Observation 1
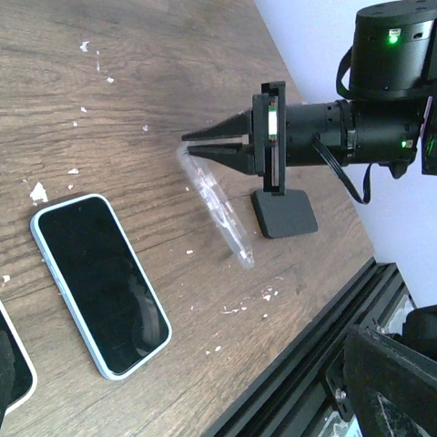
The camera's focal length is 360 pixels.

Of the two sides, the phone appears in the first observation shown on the left.
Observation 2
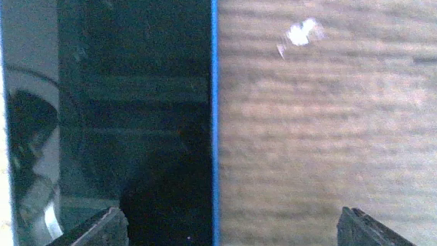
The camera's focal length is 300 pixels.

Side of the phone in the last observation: left.
